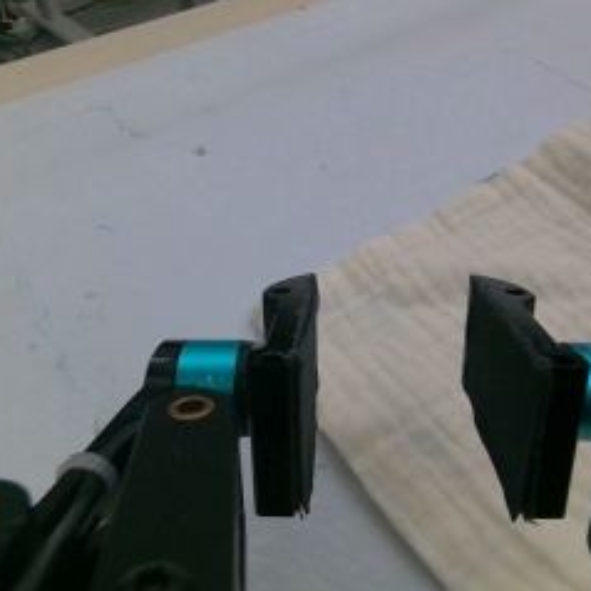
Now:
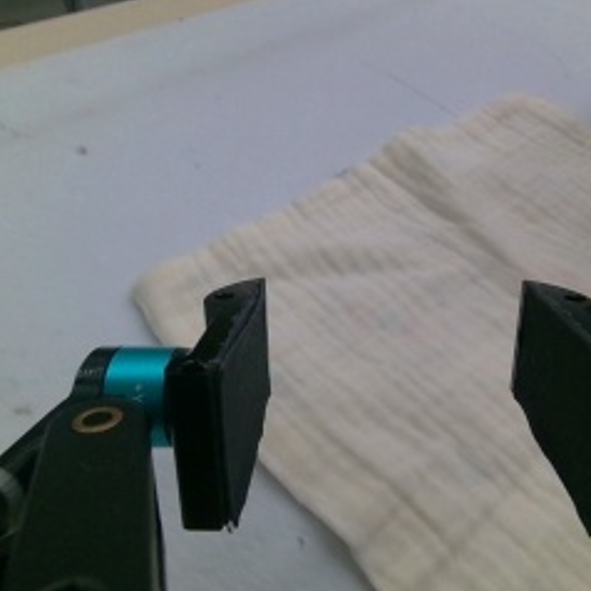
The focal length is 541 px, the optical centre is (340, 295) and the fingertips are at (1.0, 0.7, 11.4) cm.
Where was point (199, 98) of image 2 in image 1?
[324, 93]
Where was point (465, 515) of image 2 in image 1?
out of view
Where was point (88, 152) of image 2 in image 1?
[206, 154]
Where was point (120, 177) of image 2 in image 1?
[240, 181]
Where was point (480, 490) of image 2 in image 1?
out of view
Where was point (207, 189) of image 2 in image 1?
[335, 197]
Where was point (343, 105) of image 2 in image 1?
[488, 99]
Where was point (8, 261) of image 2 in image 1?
[122, 274]
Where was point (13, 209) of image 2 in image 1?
[129, 216]
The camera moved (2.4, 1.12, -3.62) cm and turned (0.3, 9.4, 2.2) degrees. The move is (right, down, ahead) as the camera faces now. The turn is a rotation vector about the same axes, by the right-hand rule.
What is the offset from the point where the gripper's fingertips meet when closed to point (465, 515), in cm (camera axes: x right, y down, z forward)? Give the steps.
Same point in image 1: out of view, so can't triangulate
Depth ≈ 18.3 cm
Right of the camera = (x - centre x) · depth / focal length = (465 - 340) · 18.3 / 541 = 4.2 cm
Down from the camera = (y - centre y) · depth / focal length = (515 - 295) · 18.3 / 541 = 7.4 cm
Offset = (right, down, depth) - fingertips = (4.2, 7.4, 18.3) - (1.0, 0.7, 11.4) = (3.2, 6.7, 6.9) cm
Would closing now pinch that exact spot? no
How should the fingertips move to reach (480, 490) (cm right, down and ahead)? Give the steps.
Same point in image 1: out of view, so can't triangulate
Depth ≈ 18.9 cm
Right of the camera = (x - centre x) · depth / focal length = (480 - 340) · 18.9 / 541 = 4.9 cm
Down from the camera = (y - centre y) · depth / focal length = (490 - 295) · 18.9 / 541 = 6.8 cm
Offset = (right, down, depth) - fingertips = (4.9, 6.8, 18.9) - (1.0, 0.7, 11.4) = (3.9, 6.1, 7.5) cm
Would closing now pinch that exact spot? no
